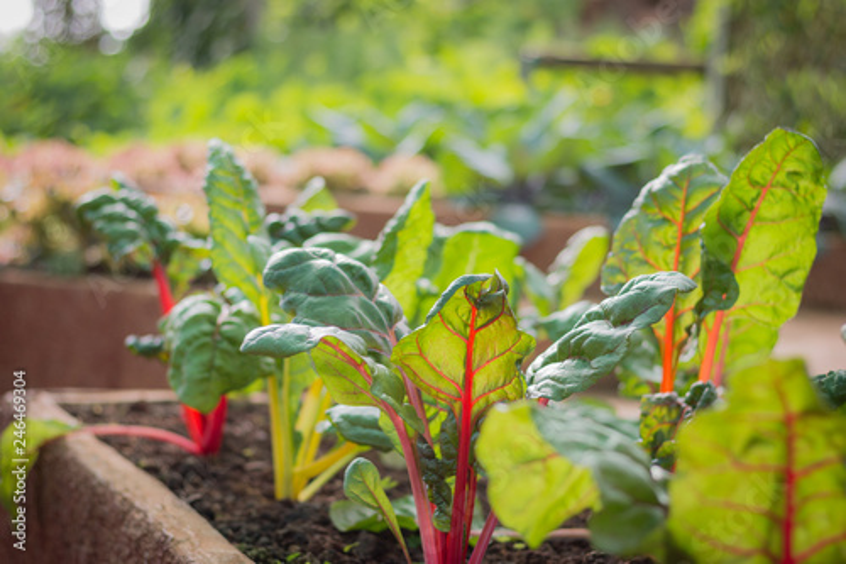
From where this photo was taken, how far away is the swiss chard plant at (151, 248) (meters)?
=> Approximately 1.098 m.
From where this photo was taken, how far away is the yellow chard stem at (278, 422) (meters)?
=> Approximately 1.024 m.
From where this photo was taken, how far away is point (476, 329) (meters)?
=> Approximately 0.799 m.
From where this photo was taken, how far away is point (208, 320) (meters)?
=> Approximately 0.987 m.
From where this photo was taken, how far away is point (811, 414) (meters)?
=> Approximately 0.651 m.
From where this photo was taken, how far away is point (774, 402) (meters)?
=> Approximately 0.653 m.
